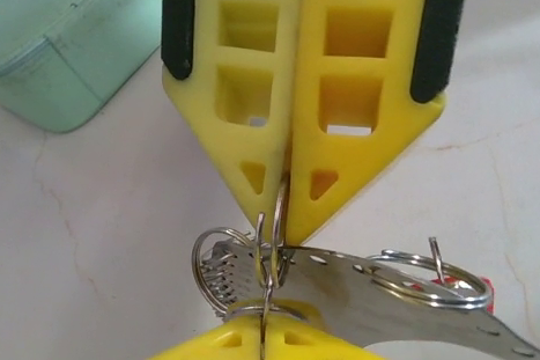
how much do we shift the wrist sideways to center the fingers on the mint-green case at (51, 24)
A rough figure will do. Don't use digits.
Left by seventeen centimetres
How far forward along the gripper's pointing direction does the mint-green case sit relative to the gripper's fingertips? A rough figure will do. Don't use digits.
Thirty-two centimetres
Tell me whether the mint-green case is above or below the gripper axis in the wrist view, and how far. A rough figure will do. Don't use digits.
Up by two centimetres
